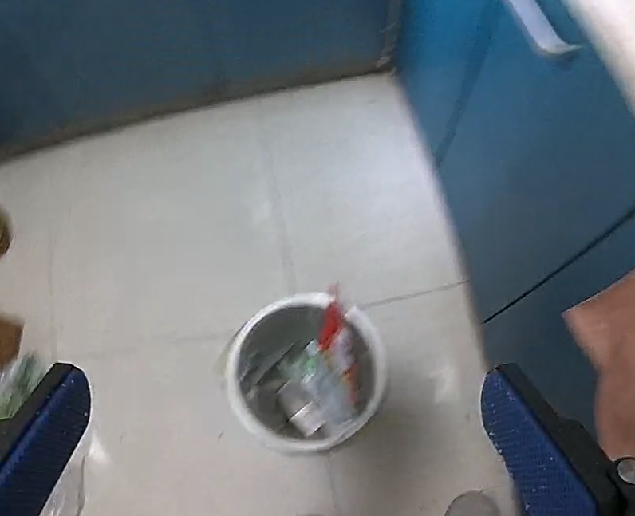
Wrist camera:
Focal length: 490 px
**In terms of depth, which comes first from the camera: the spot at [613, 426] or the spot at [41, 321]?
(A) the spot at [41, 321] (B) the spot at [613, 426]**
(B)

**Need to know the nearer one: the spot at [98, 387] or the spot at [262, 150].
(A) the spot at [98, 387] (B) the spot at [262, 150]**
(A)

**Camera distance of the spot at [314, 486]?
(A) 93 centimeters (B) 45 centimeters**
(A)

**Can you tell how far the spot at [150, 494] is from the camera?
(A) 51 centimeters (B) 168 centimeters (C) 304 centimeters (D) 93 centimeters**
(D)

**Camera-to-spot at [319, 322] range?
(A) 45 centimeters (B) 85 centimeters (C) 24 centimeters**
(B)

